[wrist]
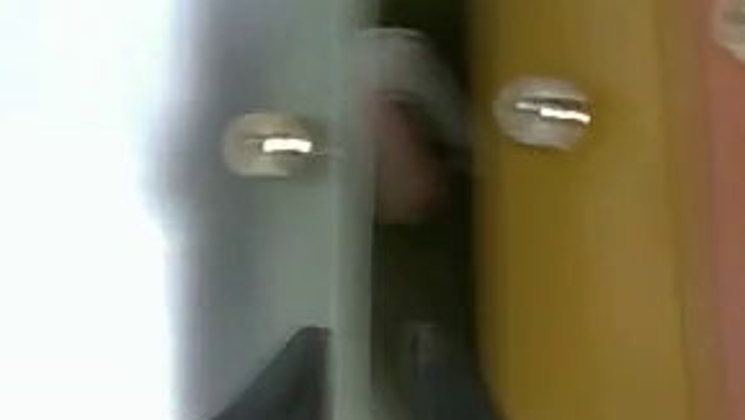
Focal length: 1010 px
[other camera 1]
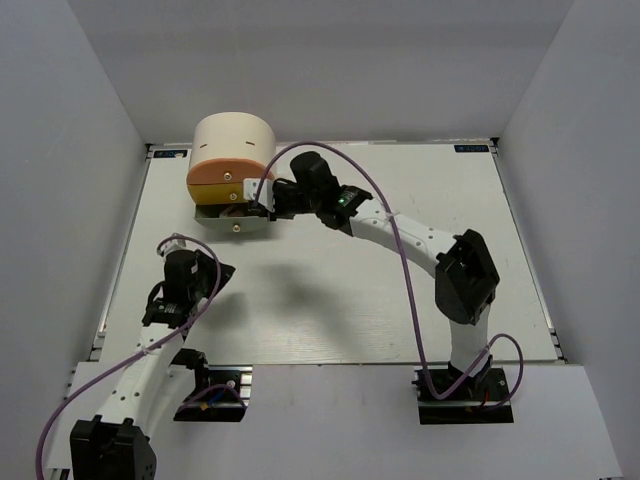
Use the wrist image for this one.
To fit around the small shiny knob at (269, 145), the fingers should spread 2.1cm.
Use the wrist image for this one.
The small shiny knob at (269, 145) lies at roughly 31.2cm from the camera.
